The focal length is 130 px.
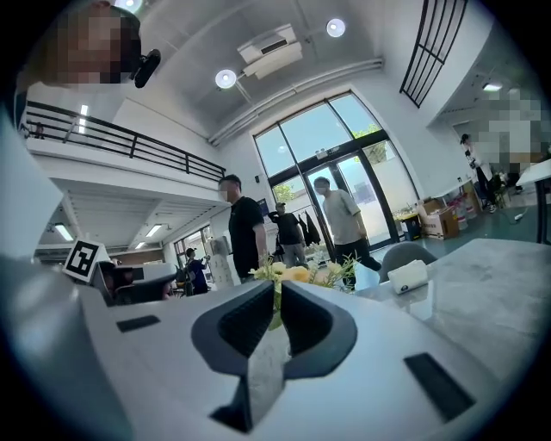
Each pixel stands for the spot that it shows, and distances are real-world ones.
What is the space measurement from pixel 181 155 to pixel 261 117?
261.2 centimetres

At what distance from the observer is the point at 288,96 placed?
9.721 feet

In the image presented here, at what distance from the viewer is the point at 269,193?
134.41 inches

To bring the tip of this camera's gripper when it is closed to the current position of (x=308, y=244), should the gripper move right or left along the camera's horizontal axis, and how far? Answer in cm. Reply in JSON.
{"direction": "right", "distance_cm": 72.8}

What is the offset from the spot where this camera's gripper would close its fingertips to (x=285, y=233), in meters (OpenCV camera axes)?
(0.191, 0.298, 2.364)

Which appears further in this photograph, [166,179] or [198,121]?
[198,121]

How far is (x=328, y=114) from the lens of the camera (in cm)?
309.6

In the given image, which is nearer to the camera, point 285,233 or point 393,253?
point 393,253

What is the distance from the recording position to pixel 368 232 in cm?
270.9

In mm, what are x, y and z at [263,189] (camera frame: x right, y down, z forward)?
(-320, -711, 3410)

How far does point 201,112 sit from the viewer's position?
334.6 centimetres

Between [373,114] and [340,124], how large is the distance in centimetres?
101.8

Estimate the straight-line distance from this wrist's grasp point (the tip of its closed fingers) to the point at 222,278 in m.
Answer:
3.970

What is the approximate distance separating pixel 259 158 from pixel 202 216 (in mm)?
2725

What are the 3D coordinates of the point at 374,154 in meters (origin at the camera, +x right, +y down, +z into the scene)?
(2.508, -1.559, 2.666)

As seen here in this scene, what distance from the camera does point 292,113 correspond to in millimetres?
3425

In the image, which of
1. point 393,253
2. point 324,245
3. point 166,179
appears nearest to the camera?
point 393,253

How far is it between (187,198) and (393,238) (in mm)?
4710

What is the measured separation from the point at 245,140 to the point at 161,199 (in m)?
2.957

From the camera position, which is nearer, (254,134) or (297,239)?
(297,239)

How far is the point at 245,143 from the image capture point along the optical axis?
373.5 centimetres

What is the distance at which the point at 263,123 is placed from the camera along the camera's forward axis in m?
3.531

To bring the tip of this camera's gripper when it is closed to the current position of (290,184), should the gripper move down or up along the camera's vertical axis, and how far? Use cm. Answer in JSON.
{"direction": "up", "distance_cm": 88.9}

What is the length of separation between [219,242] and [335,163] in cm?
375.7

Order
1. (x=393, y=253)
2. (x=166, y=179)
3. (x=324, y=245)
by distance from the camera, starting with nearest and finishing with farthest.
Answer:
(x=393, y=253) → (x=166, y=179) → (x=324, y=245)

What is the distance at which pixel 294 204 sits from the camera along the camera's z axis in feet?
11.081

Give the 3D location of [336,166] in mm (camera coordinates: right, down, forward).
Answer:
(1542, -1252, 3026)
